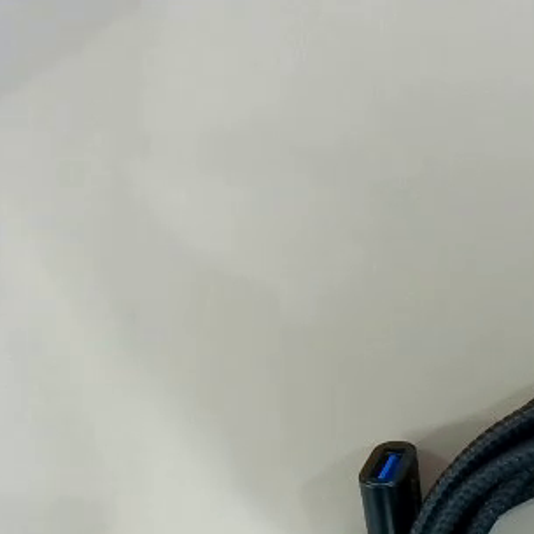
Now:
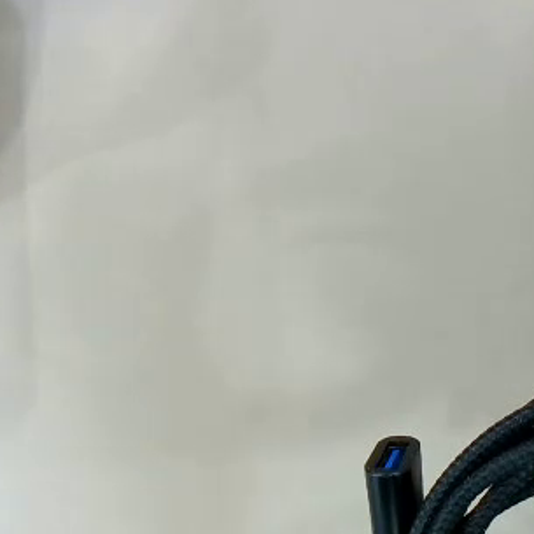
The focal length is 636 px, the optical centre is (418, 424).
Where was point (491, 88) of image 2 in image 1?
out of view
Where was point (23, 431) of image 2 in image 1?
out of view
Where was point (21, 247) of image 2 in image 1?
out of view
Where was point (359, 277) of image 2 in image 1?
[275, 402]
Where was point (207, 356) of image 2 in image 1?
[41, 478]
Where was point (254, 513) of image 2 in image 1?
out of view
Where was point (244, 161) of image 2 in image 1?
[98, 176]
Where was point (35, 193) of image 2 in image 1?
out of view
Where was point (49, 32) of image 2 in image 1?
out of view
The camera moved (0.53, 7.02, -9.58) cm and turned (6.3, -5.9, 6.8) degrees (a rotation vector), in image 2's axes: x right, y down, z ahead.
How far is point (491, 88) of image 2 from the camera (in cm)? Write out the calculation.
Same point in image 1: out of view, so can't triangulate
Depth ≈ 21.7 cm
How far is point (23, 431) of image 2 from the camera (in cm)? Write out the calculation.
Same point in image 1: out of view, so can't triangulate
Depth ≈ 26.6 cm
